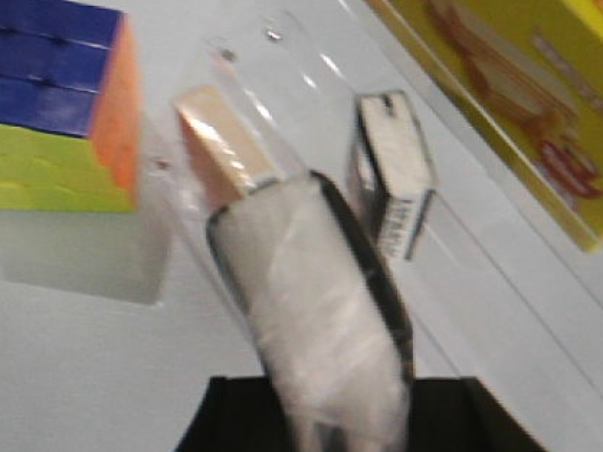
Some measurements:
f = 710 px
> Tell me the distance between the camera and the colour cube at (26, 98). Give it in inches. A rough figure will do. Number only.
15
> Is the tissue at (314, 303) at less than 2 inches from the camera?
No.
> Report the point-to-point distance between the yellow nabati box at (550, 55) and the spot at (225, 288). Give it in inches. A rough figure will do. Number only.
10
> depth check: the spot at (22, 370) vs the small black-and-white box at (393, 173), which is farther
spot at (22, 370)
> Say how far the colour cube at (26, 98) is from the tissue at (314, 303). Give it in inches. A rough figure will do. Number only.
12
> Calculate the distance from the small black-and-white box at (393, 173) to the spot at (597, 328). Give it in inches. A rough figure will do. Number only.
9
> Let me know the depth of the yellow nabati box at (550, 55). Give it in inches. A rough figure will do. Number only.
10
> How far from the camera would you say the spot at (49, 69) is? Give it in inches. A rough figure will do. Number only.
15
